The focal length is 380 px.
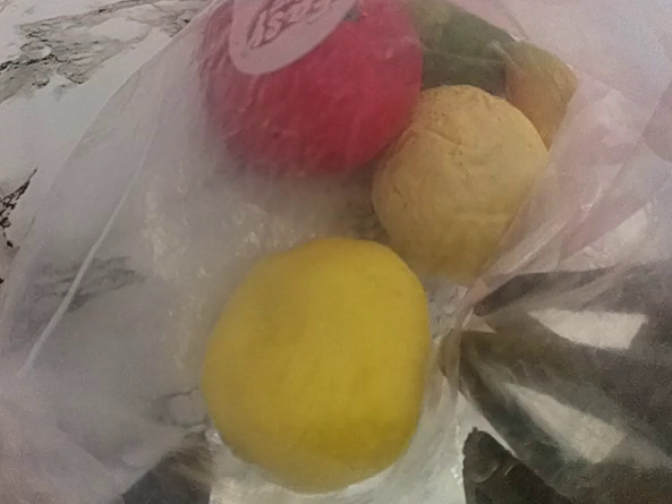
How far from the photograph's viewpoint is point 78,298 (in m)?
0.109

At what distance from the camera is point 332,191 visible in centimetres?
15.0

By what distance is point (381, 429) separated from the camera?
0.097 metres

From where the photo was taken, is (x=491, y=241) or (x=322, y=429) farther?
(x=491, y=241)

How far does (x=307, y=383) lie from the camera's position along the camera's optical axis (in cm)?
10.0

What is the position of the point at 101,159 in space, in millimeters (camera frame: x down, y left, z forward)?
(-34, 85, 118)

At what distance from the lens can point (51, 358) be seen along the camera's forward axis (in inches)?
3.99

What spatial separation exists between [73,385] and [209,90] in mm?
121

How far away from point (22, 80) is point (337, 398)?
16.2 cm

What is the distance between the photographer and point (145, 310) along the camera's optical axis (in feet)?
0.391

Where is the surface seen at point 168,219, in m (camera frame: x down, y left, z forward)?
(-0.012, 0.060, 0.127)

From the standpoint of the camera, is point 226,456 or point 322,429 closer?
point 322,429

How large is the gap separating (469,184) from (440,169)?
1.1 centimetres

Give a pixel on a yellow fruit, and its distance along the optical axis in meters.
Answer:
(317,357), 0.102 meters

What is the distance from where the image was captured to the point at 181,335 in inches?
4.87

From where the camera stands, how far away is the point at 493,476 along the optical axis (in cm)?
7.1

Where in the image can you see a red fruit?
[305,85]

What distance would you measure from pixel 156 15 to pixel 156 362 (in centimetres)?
14.3
